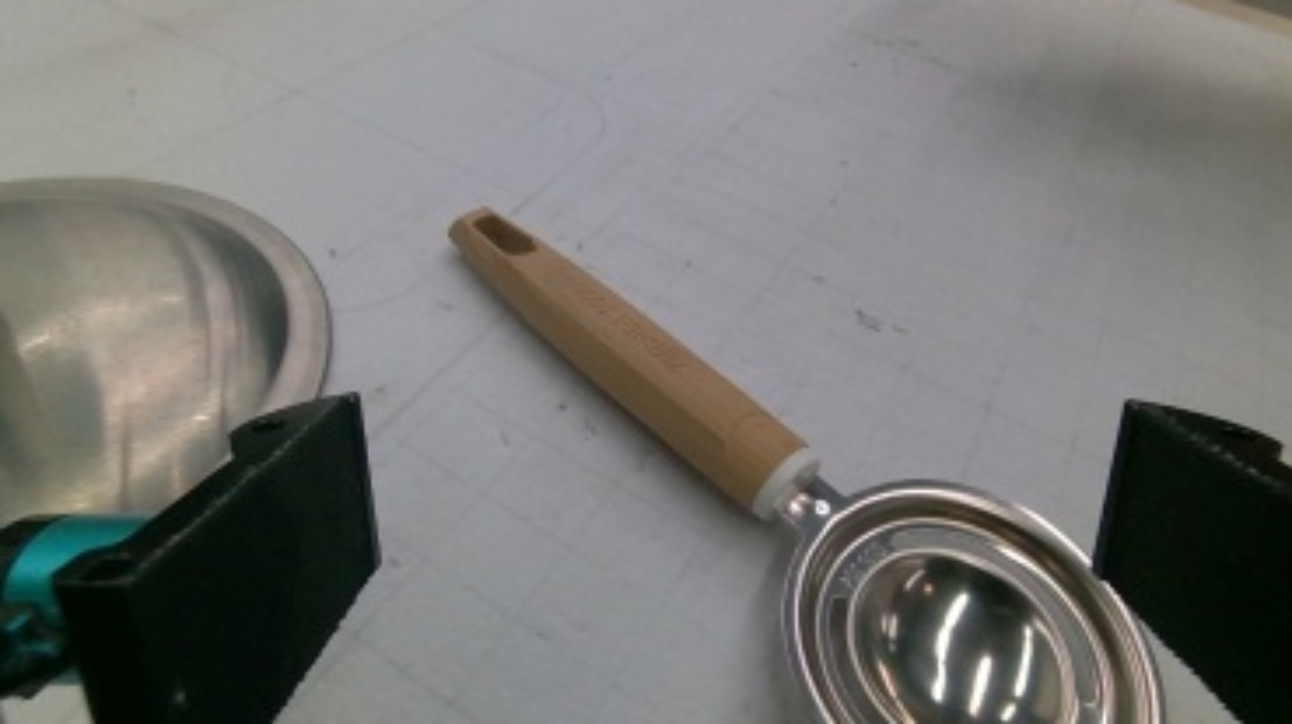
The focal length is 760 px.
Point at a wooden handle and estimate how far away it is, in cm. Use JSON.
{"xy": [712, 424], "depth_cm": 16.9}
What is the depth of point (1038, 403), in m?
0.213
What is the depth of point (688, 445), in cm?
17.2
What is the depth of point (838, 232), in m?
0.253
